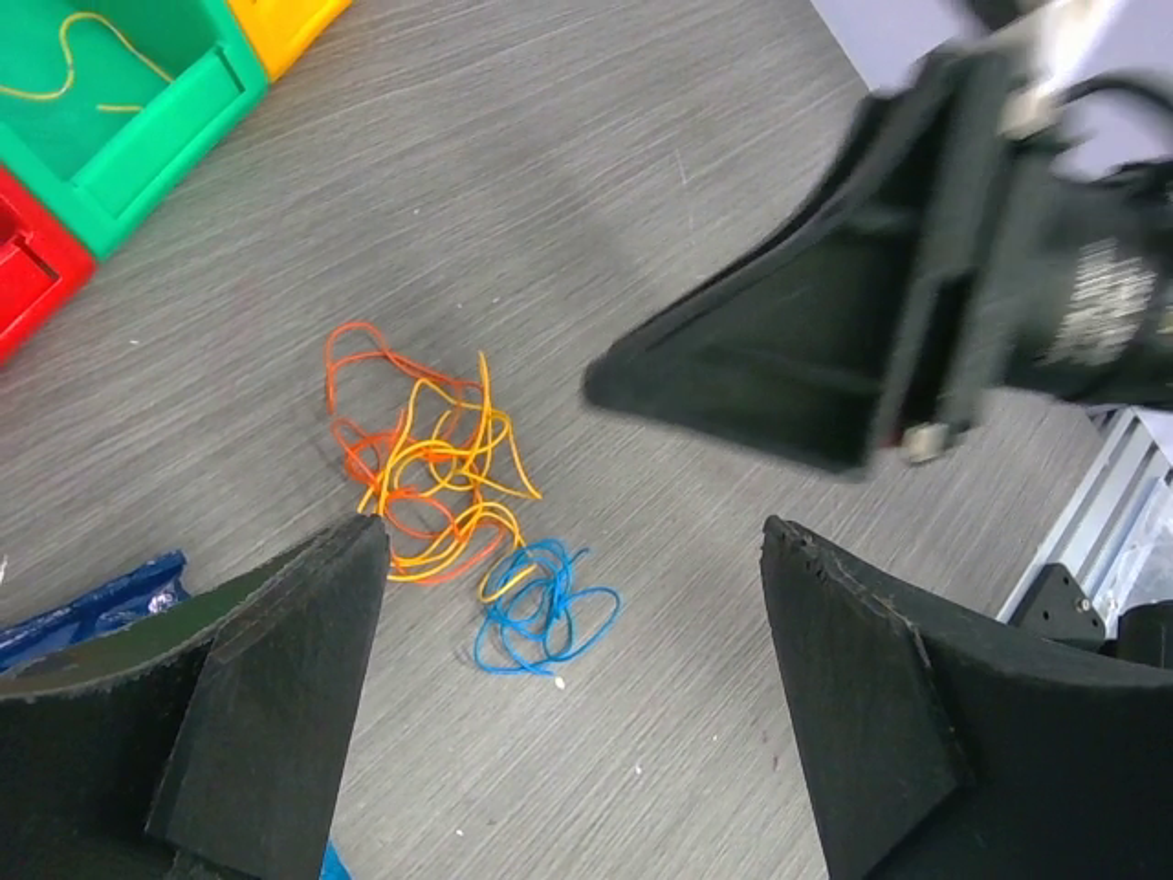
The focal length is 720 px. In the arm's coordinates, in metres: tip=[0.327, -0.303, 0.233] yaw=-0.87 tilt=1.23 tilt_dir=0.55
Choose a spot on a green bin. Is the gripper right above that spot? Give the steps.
Green bin: at (99, 165)
Spot straight below the gripper: (389, 617)
Gap right in the image ~ -0.138 m
Gap up in the image ~ 0.165 m
Image right, in the arm's axes = (cos(yaw), sin(yaw)) = (cos(-0.87), sin(-0.87)) = (0.645, -0.764)
Image up, in the arm's axes = (-sin(yaw), cos(yaw)) = (0.764, 0.645)
Move = gap right * image right + gap up * image up = -0.138 * (0.645, -0.764) + 0.165 * (0.764, 0.645) = (0.037, 0.212) m
Target = tip + move = (0.327, -0.303) + (0.037, 0.212) = (0.364, -0.091) m
Distance to move = sqrt(0.037**2 + 0.212**2) = 0.215 m
Lined up (within 0.02 m)? 0.215 >= 0.02, so no
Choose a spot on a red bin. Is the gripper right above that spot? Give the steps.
Red bin: at (46, 264)
Spot straight below the gripper: (389, 617)
Gap right in the image ~ -0.149 m
Gap up in the image ~ 0.123 m
Image right, in the arm's axes = (cos(yaw), sin(yaw)) = (cos(-0.87), sin(-0.87)) = (0.645, -0.764)
Image up, in the arm's axes = (-sin(yaw), cos(yaw)) = (0.764, 0.645)
Move = gap right * image right + gap up * image up = -0.149 * (0.645, -0.764) + 0.123 * (0.764, 0.645) = (-0.002, 0.193) m
Target = tip + move = (0.327, -0.303) + (-0.002, 0.193) = (0.325, -0.110) m
Distance to move = sqrt((-0.002)**2 + 0.193**2) = 0.193 m
Lined up (within 0.02 m)? 0.193 >= 0.02, so no
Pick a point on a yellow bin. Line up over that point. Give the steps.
Yellow bin: at (279, 28)
Spot straight below the gripper: (389, 617)
Gap right in the image ~ -0.085 m
Gap up in the image ~ 0.264 m
Image right, in the arm's axes = (cos(yaw), sin(yaw)) = (cos(-0.87), sin(-0.87)) = (0.645, -0.764)
Image up, in the arm's axes = (-sin(yaw), cos(yaw)) = (0.764, 0.645)
Move = gap right * image right + gap up * image up = -0.085 * (0.645, -0.764) + 0.264 * (0.764, 0.645) = (0.147, 0.235) m
Target = tip + move = (0.327, -0.303) + (0.147, 0.235) = (0.474, -0.068) m
Distance to move = sqrt(0.147**2 + 0.235**2) = 0.277 m
Lined up before moving (within 0.02 m)? 0.277 >= 0.02, so no
